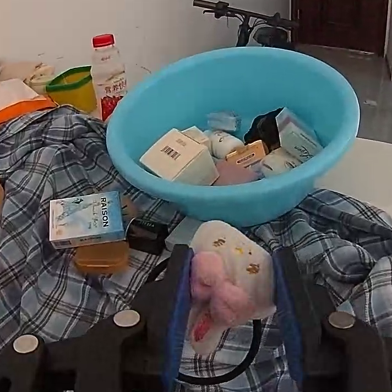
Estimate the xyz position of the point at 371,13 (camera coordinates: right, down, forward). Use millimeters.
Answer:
(2060, -2166, 3199)

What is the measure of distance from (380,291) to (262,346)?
119mm

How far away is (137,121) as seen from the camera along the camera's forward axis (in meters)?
0.442

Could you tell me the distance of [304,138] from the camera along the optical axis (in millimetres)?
380

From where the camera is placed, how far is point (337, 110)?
0.370m

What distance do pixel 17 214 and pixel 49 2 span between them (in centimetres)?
79.3

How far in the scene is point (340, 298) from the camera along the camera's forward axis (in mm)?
299

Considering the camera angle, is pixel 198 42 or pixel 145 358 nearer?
pixel 145 358

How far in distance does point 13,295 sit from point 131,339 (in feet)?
1.128

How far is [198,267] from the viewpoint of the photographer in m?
0.107

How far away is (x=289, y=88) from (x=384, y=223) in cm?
23.7

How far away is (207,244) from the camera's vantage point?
0.118 m

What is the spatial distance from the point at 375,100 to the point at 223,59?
2.502 m

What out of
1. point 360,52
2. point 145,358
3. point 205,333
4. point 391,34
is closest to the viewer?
point 145,358

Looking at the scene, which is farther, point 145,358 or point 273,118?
point 273,118

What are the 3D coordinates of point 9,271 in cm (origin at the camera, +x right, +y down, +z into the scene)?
(-22.1, 9.1, 34.9)

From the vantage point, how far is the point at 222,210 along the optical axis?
0.356 meters

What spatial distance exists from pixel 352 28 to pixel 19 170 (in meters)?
4.168

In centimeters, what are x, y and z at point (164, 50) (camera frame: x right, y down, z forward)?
(-16.1, -69.7, 152.4)

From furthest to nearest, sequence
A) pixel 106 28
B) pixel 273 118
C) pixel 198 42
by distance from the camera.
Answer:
1. pixel 198 42
2. pixel 106 28
3. pixel 273 118

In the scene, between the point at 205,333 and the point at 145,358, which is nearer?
the point at 145,358

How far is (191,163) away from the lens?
0.355 metres

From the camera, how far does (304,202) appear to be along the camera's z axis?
16.06 inches
